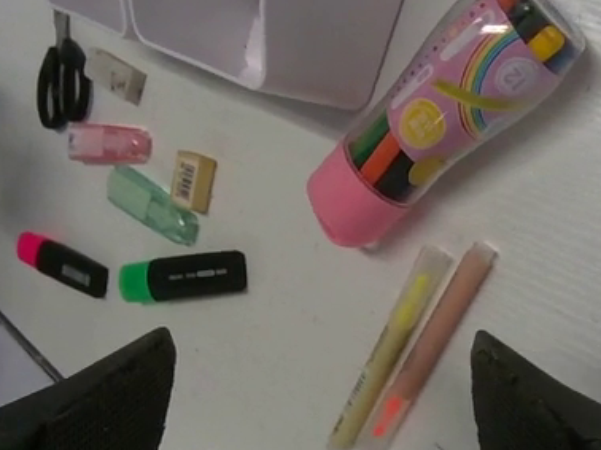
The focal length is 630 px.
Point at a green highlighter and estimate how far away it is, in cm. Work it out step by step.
Pixel: (180, 275)
Edges: (179, 257), (185, 301)
Apparent span = √((185 - 179)² + (301 - 257)²) = 44 px
Real span ≈ 2.7 cm
Distance from the camera = focal length × real span / apparent span = 630 × 2.7 / 44 = 38.7 cm
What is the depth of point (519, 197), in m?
0.259
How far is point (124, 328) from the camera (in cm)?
43.7
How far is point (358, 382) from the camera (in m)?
0.308
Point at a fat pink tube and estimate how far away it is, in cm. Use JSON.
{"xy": [442, 105], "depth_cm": 23.1}
